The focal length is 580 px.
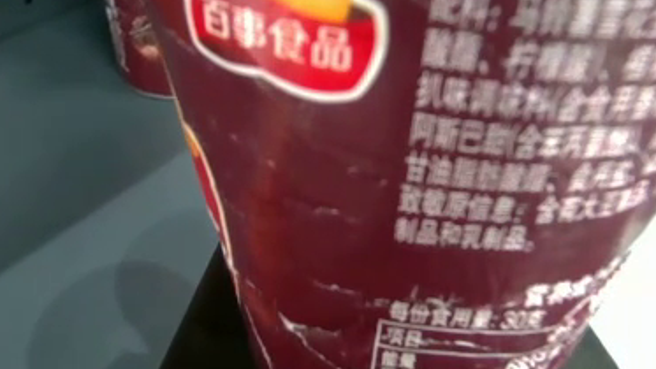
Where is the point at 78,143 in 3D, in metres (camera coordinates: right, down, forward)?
(-0.131, -0.021, 0.302)

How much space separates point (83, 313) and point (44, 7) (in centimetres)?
22.1

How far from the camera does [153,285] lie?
0.838ft

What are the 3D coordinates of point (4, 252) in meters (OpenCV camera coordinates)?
(-0.142, 0.030, 0.251)

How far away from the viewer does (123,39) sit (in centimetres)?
31.9

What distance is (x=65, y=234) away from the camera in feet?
0.866

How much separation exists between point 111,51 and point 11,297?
17.5 cm

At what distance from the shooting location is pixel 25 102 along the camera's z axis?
1.024 feet

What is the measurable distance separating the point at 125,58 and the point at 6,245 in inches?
4.97

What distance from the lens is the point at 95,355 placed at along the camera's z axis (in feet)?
0.749

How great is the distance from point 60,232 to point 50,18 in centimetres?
16.9

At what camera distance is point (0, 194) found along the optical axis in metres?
0.271

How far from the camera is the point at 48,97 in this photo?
318 millimetres

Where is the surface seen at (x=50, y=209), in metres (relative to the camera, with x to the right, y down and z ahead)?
(-0.131, 0.012, 0.271)

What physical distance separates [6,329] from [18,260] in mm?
33

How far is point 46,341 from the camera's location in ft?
0.749

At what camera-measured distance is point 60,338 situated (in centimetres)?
23.1
